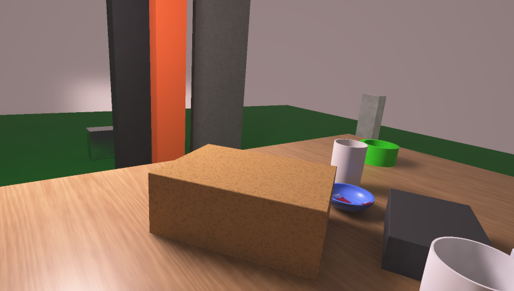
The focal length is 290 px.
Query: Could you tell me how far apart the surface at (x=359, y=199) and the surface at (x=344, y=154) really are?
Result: 8.6 centimeters
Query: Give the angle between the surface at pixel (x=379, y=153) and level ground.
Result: 90 deg
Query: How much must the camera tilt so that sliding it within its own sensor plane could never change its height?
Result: 74 deg
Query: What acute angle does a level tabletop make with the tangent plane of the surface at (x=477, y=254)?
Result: 90 deg
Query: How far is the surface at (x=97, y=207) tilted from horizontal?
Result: 0 deg
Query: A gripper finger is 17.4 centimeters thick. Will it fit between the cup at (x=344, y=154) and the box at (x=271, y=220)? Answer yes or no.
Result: no
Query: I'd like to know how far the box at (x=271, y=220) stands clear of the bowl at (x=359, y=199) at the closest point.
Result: 1.0 centimeters
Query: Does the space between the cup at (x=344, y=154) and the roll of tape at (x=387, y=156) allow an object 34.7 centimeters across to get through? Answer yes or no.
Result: no
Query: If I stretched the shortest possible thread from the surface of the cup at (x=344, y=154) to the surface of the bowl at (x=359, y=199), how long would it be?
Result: 1.7 centimeters
